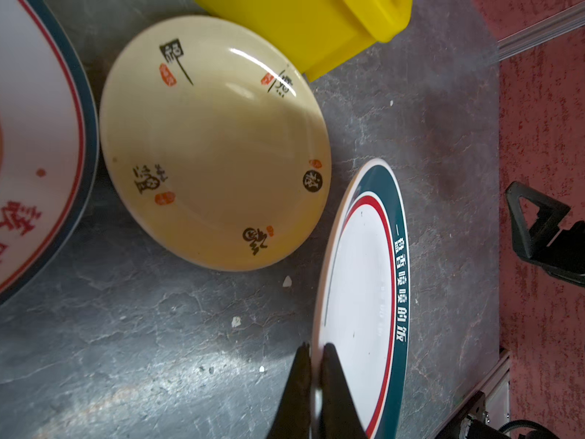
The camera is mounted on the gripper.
Would you say the cream plate @ <214, 134> is wider than 10 inches? Answer yes or no.
no
What's the z-distance of the yellow bin @ <321, 32> from the camera, in inches? Number only.
6.3
